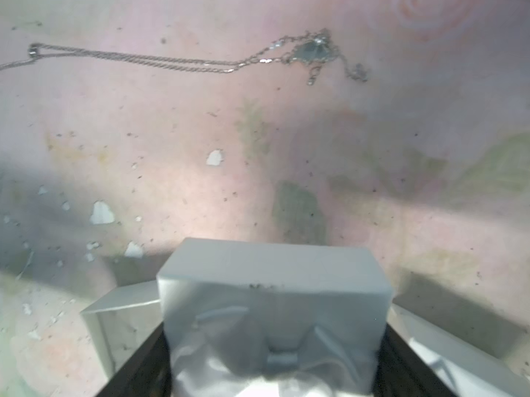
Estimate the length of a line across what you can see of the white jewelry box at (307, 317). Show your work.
Real size ≈ 6.6 cm
Edge pixels: (162, 317), (387, 317)
Size in the image = 387 − 162 = 225 px
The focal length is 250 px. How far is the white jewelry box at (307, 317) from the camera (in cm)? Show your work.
Depth = focal length × real size ÷ size in the image = 250 × 6.6 ÷ 225 = 7.3 cm
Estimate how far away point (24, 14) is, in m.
0.173
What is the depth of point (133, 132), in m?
0.172
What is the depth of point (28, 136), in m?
0.190
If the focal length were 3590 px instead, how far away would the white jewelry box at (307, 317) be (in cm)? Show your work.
Depth = focal length × real size ÷ size in the image = 3590 × 6.6 ÷ 225 = 105.3 cm
